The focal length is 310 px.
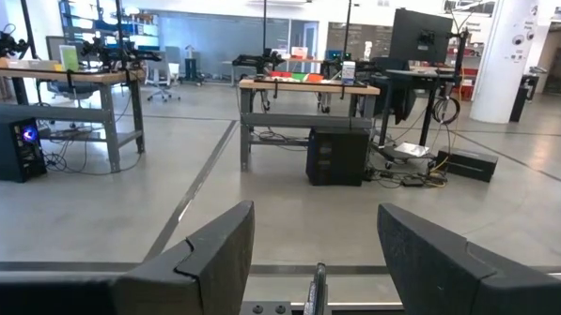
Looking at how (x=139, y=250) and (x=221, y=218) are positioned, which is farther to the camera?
(x=139, y=250)

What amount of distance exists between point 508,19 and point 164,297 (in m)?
6.98

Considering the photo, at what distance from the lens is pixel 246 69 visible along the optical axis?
2.93m

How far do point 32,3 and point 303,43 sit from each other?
11.226ft

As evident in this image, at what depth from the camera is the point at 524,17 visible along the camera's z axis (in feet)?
16.80

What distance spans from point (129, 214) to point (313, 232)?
124.2 centimetres

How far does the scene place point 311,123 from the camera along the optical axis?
257.8cm

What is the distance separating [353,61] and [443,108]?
1.10m

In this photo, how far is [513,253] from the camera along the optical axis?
5.923 ft

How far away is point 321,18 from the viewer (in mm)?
4776

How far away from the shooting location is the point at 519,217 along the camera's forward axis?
88.36 inches

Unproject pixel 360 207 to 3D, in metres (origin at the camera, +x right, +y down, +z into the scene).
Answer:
(0.605, 0.380, 2.282)

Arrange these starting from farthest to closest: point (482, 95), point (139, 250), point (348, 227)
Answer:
point (482, 95), point (348, 227), point (139, 250)

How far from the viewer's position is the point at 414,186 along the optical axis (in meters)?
2.71

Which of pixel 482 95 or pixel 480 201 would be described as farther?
pixel 482 95

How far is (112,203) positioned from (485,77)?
6396 millimetres

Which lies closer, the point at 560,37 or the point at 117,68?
the point at 117,68

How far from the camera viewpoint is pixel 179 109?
492.6 centimetres

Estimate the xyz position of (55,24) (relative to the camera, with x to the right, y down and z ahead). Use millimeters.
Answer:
(-2499, -1481, 3449)

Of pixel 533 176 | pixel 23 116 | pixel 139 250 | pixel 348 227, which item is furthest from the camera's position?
pixel 533 176

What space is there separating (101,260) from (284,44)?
4288 millimetres

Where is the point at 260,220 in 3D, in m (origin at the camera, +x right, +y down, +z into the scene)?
(-0.132, 0.428, 2.056)

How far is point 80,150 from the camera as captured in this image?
3105 mm
